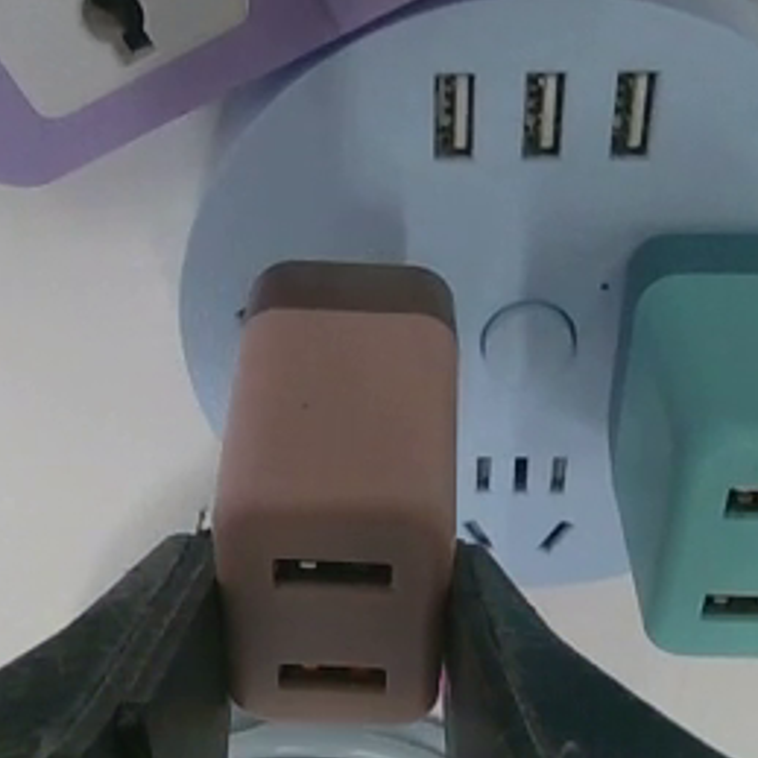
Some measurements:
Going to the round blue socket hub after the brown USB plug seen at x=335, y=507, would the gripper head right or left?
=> right
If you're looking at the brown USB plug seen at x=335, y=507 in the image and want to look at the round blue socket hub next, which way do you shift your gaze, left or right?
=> right
